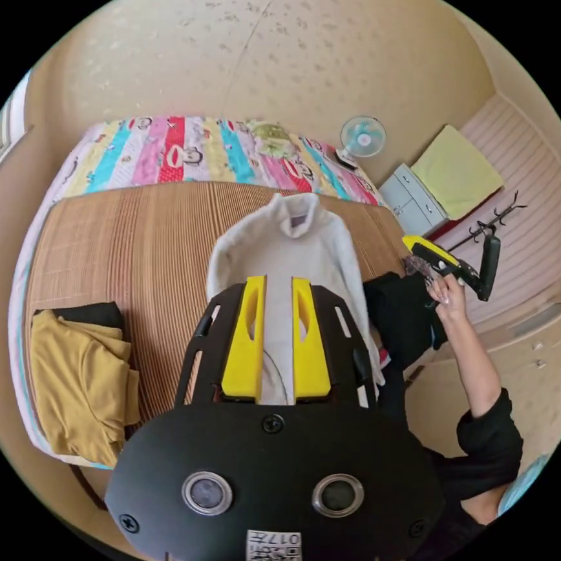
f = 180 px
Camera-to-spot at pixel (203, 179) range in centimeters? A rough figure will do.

68

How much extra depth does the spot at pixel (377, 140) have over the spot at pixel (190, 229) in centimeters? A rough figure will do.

57

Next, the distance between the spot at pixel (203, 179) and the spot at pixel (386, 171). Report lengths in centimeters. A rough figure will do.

238

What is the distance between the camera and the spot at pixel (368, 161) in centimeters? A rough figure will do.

172

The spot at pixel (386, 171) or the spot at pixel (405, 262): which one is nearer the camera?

spot at pixel (405, 262)

